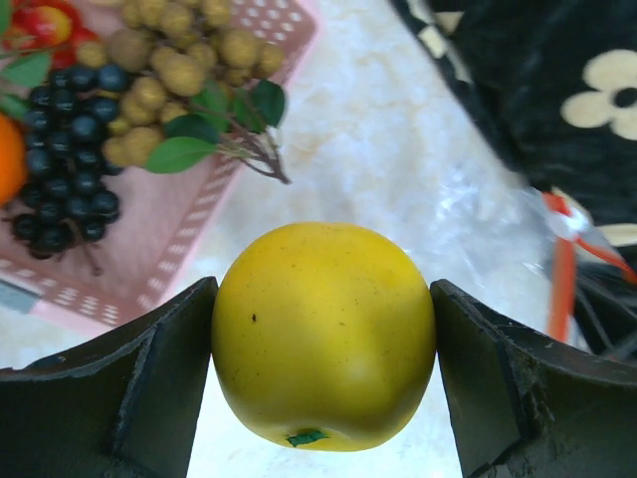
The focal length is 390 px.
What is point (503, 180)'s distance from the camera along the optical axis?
1.813 ft

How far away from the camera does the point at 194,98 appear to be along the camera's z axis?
26.5 cm

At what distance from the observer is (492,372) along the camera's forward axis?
0.09 m

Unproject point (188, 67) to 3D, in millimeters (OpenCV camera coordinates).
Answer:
(-88, -112, 251)

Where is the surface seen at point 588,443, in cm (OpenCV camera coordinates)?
(4.2, 3.2, 6.1)

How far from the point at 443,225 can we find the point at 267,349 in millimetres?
425

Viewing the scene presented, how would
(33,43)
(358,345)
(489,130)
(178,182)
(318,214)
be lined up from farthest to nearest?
(489,130), (318,214), (178,182), (33,43), (358,345)

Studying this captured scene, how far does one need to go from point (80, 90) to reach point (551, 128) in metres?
0.48

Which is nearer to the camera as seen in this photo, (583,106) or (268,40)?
(268,40)

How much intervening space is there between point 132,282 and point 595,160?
50.9cm

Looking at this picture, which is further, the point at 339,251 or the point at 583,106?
the point at 583,106

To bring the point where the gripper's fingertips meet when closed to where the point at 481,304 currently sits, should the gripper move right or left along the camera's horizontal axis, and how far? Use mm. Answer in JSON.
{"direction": "right", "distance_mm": 46}

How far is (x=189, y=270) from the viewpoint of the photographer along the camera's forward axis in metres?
0.34

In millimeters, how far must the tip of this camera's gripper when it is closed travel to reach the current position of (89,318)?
171

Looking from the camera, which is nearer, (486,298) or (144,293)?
(144,293)

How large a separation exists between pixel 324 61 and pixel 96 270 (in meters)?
0.30

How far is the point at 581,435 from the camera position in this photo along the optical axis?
2.41 inches

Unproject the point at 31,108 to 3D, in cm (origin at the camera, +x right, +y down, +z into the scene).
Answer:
(-19.5, -8.8, 25.6)

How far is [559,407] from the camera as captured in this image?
66 mm

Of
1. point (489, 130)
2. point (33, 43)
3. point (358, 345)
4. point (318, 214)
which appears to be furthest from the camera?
point (489, 130)

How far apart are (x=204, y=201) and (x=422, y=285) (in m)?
0.23

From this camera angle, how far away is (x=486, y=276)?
0.53 metres

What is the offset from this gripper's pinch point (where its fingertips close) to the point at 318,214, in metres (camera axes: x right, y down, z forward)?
(-0.006, -0.045, 0.258)

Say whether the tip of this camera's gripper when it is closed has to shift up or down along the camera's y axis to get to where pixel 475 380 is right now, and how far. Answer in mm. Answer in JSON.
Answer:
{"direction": "down", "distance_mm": 18}

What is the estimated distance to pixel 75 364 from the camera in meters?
0.07

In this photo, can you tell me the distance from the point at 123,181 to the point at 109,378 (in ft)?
0.92

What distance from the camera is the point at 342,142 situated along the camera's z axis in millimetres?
423
